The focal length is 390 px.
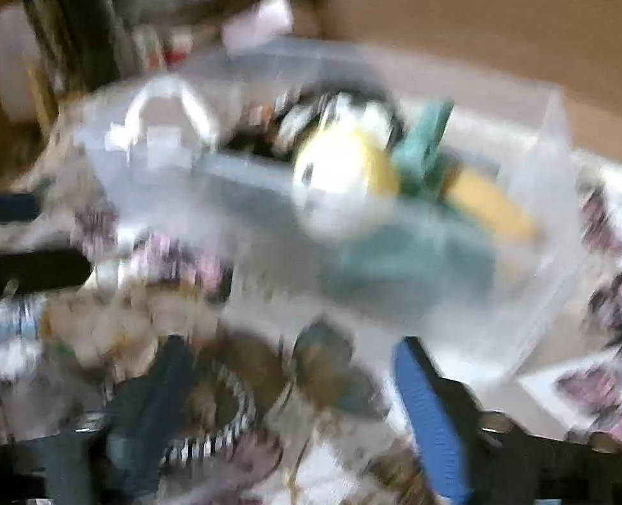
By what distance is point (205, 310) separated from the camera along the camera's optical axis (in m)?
0.182

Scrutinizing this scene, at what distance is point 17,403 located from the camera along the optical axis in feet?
0.467

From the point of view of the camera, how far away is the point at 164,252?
218 millimetres

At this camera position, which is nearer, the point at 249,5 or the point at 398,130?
the point at 398,130

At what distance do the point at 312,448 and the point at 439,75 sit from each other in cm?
22.8

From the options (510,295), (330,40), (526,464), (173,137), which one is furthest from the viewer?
(330,40)

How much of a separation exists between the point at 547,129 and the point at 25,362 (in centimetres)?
32.2

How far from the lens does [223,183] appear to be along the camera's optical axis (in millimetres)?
159

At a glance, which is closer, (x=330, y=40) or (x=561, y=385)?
(x=561, y=385)

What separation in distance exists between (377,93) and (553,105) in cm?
11.2

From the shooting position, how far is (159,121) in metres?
0.202

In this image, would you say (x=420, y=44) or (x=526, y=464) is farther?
(x=420, y=44)

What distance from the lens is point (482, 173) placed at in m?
0.261

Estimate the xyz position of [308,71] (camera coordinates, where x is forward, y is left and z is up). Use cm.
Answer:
(27.8, 0.1, 13.7)

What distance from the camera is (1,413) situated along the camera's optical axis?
13.6 centimetres

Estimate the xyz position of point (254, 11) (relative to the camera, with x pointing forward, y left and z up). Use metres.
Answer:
(0.302, 0.048, 0.215)

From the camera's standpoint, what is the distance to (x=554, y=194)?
15.7 cm

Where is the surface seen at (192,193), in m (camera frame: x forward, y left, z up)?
(0.176, 0.055, 0.027)

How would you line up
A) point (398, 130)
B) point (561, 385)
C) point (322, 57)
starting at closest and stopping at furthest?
point (561, 385)
point (398, 130)
point (322, 57)

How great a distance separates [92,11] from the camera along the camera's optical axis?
268 millimetres

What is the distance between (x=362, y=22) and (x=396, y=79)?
140mm
